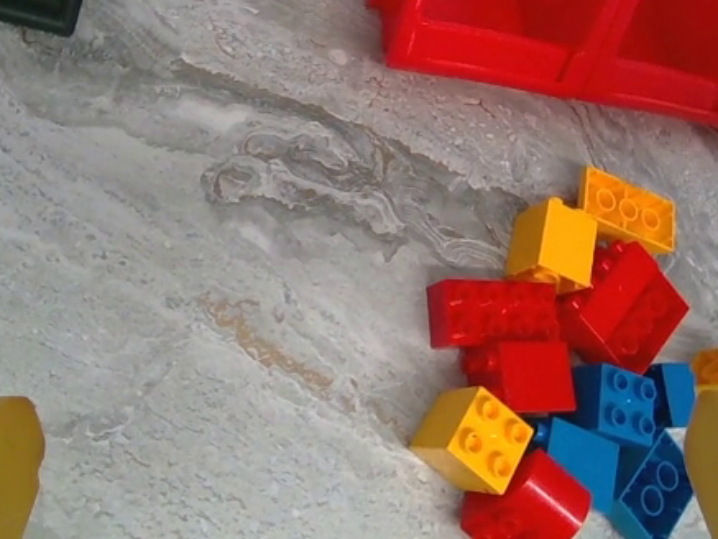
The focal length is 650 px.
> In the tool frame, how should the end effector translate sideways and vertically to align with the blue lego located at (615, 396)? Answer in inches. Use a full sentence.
The in-plane displacement from the gripper axis to the blue lego located at (615, 396) amounts to 4.8 in to the right and 5.8 in down.
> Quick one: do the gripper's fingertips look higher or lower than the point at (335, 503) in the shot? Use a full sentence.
The gripper's fingertips are higher in the shot.
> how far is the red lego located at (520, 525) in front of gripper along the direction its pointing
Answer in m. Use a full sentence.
Projected onto the approach axis, the distance from the fingertips to the red lego located at (520, 525) comes to 0.114 m.
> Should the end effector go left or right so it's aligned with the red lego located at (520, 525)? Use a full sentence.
Relative to the gripper, the red lego located at (520, 525) is on the right.
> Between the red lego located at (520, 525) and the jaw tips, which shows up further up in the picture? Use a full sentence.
The jaw tips are further up in the picture.
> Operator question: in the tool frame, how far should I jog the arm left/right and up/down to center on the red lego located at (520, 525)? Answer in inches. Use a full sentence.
To center the red lego located at (520, 525) on the tool axis, the gripper moves 2.7 in to the right and 6.8 in down.
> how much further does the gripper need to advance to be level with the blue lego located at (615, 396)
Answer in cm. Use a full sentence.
For the fingertips to be even with the blue lego located at (615, 396), the arm must advance 16.3 cm.
